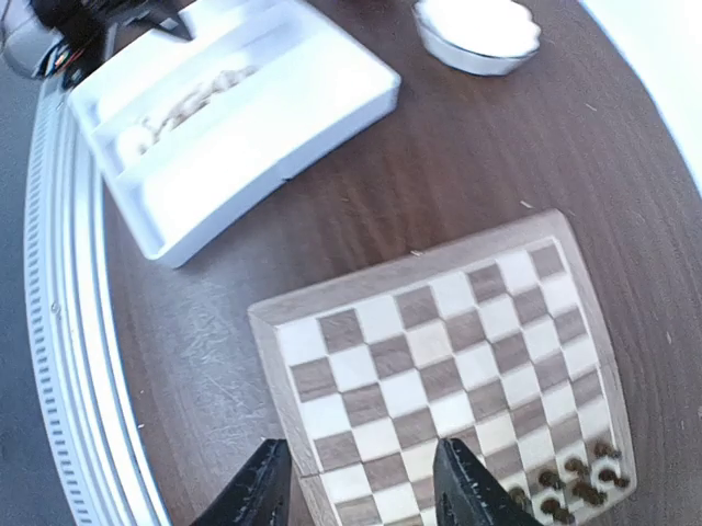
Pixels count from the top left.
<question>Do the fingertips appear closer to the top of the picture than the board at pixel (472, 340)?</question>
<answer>No.</answer>
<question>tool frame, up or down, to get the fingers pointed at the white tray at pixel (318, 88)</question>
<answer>Up.</answer>
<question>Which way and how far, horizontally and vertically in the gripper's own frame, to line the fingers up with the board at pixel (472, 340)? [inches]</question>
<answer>Right 3.5 in and down 3.2 in.</answer>
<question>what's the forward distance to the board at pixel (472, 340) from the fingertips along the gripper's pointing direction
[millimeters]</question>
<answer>167 mm.</answer>
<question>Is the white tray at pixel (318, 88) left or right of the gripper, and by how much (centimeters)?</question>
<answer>Left 4.2 cm.</answer>
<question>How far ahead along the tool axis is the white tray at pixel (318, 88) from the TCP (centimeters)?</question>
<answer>33.3 cm.</answer>
